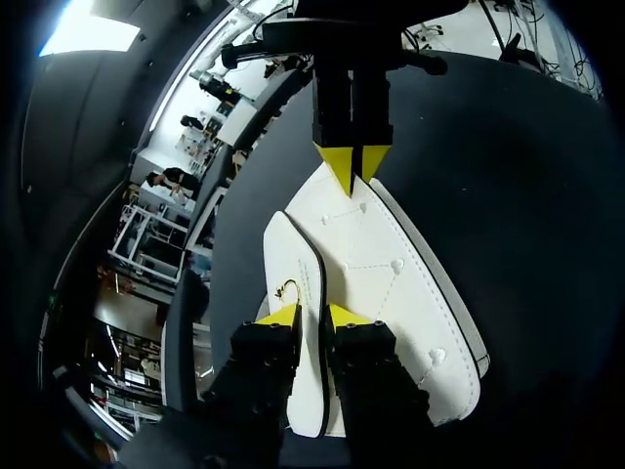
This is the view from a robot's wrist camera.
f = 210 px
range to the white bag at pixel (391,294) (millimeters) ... 98
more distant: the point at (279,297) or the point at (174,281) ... point at (174,281)
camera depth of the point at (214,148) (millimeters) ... 4932
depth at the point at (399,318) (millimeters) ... 90
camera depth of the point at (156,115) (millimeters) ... 3936
